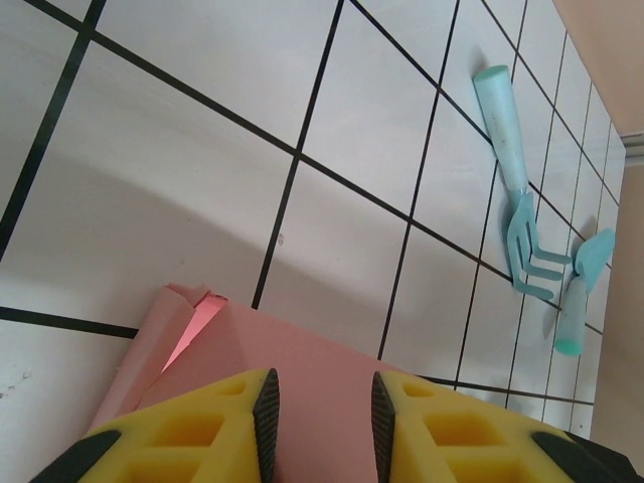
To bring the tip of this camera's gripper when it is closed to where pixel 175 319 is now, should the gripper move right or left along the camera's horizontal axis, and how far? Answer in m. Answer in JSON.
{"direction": "left", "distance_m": 0.060}

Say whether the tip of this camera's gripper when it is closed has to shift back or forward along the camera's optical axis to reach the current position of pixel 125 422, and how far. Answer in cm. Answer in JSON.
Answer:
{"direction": "back", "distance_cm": 2.8}

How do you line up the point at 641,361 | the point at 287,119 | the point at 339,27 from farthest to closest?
the point at 641,361 > the point at 339,27 > the point at 287,119

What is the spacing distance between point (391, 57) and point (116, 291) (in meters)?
0.207

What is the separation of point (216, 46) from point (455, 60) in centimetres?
19.8

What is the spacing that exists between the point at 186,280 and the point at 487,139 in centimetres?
27.6

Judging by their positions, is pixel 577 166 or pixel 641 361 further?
pixel 641 361

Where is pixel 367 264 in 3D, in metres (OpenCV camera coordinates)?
(0.029, 0.012, 0.240)

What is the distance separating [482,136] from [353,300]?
0.623 ft

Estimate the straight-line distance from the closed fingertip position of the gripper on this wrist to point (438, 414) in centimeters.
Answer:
3.1

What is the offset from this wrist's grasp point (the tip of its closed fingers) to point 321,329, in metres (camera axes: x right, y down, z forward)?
(-0.001, 0.012, 0.123)

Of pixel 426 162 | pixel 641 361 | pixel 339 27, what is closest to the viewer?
pixel 339 27

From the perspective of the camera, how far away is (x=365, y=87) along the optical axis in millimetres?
234

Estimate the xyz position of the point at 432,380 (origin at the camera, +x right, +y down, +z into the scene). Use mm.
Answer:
(82, 100, 289)

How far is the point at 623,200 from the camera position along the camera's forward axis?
63.8cm

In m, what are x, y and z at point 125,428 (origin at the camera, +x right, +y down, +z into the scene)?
(-0.032, 0.030, 0.064)

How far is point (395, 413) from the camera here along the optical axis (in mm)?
69

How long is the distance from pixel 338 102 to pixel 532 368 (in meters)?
0.352

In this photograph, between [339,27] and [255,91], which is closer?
[255,91]

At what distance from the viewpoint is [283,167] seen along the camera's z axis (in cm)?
19.7

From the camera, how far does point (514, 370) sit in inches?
14.99

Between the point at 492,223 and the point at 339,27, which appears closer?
the point at 339,27

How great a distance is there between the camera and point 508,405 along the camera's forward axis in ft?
1.230

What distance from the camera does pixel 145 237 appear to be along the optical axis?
6.11 inches

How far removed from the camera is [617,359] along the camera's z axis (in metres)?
0.580

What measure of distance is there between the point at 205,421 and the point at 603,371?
69.5 centimetres

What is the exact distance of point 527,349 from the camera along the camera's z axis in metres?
0.401
